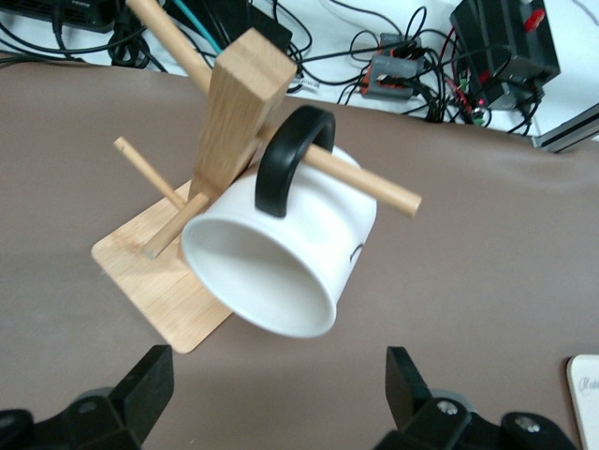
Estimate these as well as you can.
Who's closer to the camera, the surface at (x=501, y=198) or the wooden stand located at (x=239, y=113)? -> the wooden stand located at (x=239, y=113)
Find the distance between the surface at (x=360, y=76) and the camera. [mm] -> 649 millimetres
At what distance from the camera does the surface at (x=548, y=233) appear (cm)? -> 68.5 centimetres
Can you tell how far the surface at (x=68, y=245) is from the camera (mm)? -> 404 millimetres
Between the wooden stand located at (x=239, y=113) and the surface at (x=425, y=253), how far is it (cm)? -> 48.0 centimetres
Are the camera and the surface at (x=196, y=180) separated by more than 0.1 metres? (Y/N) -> Y
